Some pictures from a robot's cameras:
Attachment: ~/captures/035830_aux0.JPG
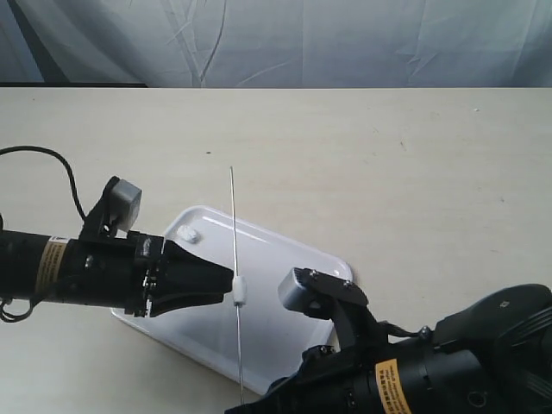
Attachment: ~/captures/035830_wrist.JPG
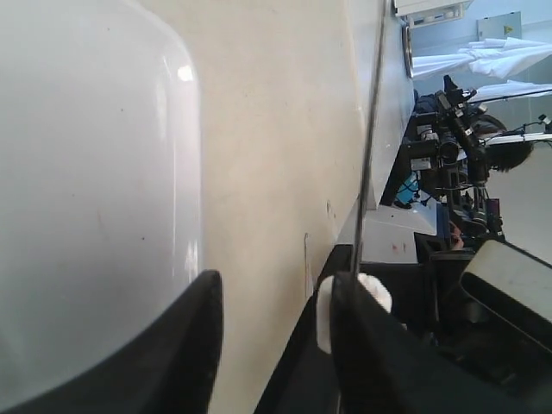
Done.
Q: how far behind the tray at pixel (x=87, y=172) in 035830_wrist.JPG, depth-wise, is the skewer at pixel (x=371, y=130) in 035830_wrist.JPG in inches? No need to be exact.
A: 27 inches.
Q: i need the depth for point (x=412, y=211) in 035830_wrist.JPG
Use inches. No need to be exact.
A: 64 inches.
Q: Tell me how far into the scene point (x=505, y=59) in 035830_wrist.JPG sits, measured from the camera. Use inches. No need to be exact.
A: 132 inches.
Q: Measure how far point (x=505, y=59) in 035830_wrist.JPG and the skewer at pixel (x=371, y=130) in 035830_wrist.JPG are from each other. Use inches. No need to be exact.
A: 121 inches.
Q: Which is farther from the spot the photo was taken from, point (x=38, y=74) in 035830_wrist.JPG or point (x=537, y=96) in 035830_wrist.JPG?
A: Point (x=537, y=96) in 035830_wrist.JPG.
